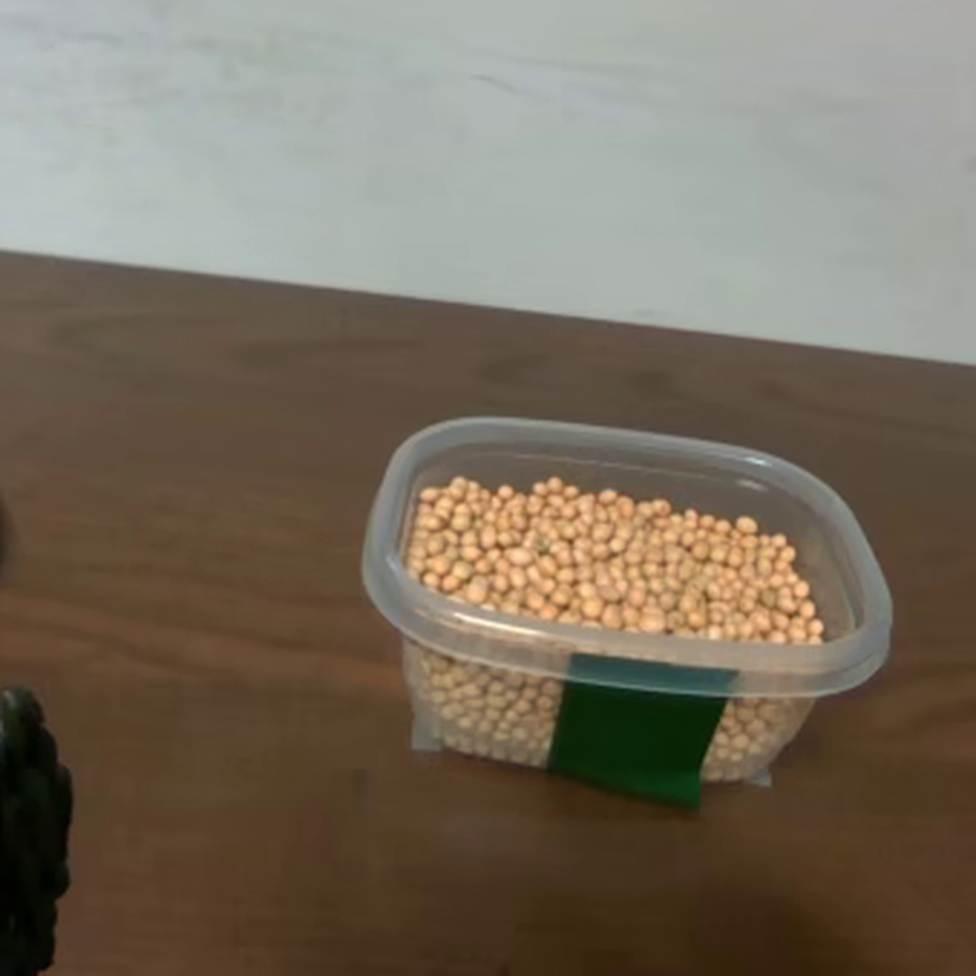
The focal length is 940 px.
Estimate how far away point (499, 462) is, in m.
0.342
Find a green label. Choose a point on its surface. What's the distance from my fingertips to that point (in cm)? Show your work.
Where the fingertips would meet: pixel (504, 796), depth ≈ 9.5 cm
Green label: pixel (634, 732), depth ≈ 27.4 cm
Forward = object depth − fingertip depth = 27.4 − 9.5 = 17.9 cm
Right of the fingertips ≈ 3.8 cm
Down from the fingertips ≈ 4.7 cm
Distance = √(forward² + right² + down²) = √(17.9² + 3.8² + 4.7²) = 18.9 cm
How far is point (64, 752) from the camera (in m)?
0.287
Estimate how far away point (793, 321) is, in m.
0.638
